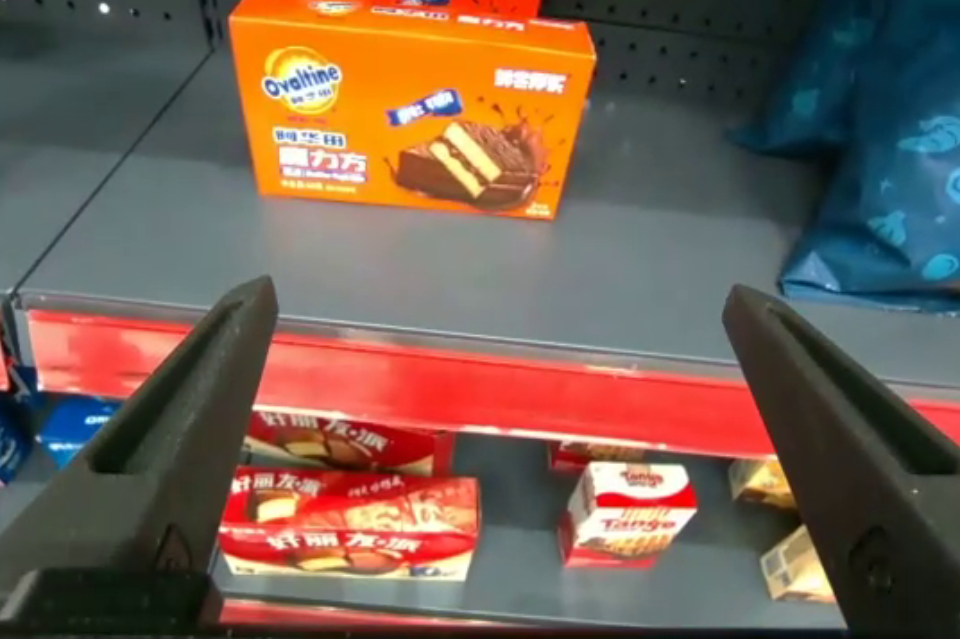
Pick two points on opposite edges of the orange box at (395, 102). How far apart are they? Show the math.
Actual size ~ 17.5 cm
Opposite edges: (241, 88), (578, 119)
Size in the image = sqrt((578 - 241)**2 + (119 - 88)**2) = 338 px
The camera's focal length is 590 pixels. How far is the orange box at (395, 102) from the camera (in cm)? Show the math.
Distance from the camera = focal length * actual size / size in the image = 590 * 17.5 / 338 = 30.5 cm
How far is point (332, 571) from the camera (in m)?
0.60
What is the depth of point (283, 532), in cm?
53.4
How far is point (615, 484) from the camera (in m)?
0.56
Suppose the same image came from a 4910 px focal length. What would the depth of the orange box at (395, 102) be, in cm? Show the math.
Distance from the camera = focal length * actual size / size in the image = 4910 * 17.5 / 338 = 254.2 cm
